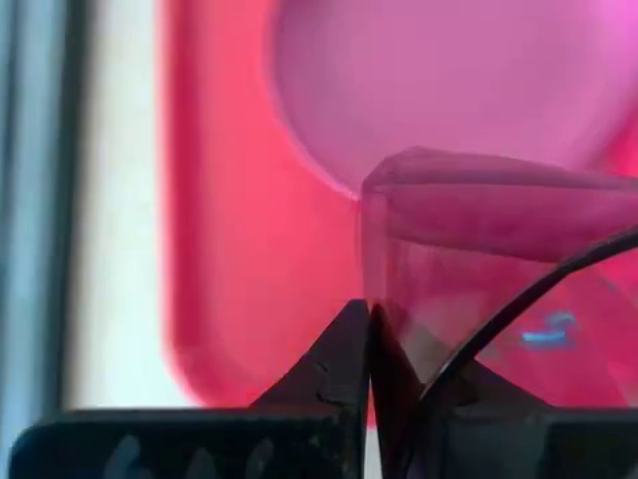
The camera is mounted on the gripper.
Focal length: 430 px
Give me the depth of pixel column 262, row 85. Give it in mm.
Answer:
I'd estimate 364 mm.
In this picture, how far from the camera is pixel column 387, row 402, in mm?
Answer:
Looks like 89 mm.
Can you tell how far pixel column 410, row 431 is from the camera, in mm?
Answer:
Estimated at 74 mm.
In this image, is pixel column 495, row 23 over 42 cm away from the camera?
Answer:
no
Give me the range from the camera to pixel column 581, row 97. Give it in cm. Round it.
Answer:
Pixel column 581, row 97 sits about 29 cm away.
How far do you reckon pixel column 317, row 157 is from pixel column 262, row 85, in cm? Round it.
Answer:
Roughly 9 cm.
